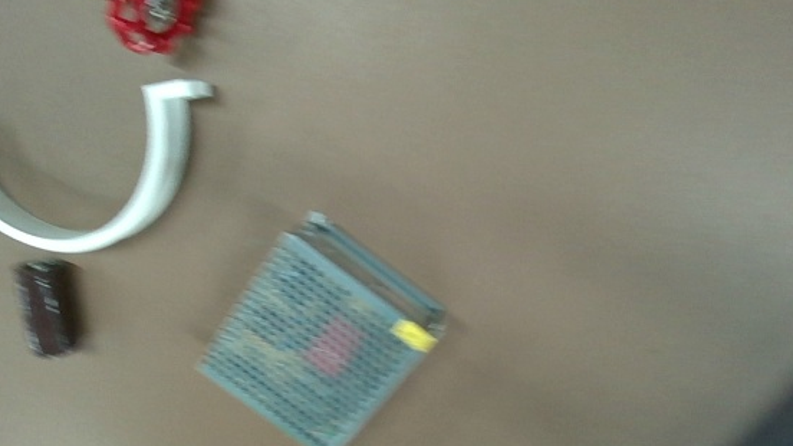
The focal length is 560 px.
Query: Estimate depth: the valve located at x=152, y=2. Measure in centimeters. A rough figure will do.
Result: 28 cm
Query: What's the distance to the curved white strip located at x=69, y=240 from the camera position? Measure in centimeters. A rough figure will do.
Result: 35 cm
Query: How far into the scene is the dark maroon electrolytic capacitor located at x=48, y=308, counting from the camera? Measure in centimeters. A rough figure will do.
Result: 37 cm
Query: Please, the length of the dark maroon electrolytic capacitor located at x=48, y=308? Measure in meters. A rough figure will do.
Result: 0.07 m
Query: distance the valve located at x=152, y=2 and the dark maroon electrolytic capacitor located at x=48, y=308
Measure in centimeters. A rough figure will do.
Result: 21 cm
